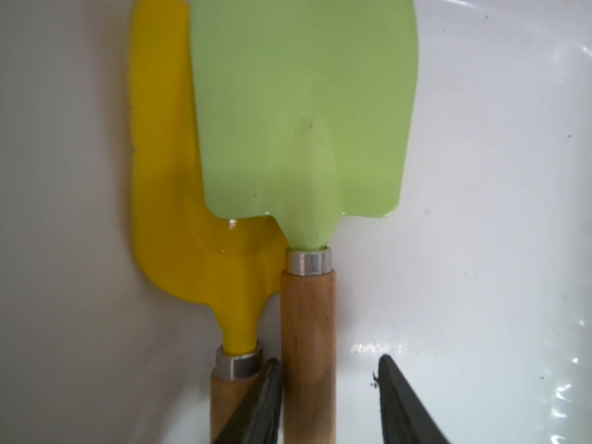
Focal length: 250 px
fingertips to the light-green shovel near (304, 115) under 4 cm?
No.
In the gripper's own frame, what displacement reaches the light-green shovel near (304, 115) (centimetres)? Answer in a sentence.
Go 0.8 cm left, 8.2 cm up and 2.4 cm forward.
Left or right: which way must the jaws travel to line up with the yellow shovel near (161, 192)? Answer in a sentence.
Pretty sure it's left.
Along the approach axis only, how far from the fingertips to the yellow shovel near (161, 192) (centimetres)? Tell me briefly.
1.6 cm along the approach axis.
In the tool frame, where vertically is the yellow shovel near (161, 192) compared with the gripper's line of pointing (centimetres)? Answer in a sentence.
The yellow shovel near (161, 192) is 6.1 cm up.
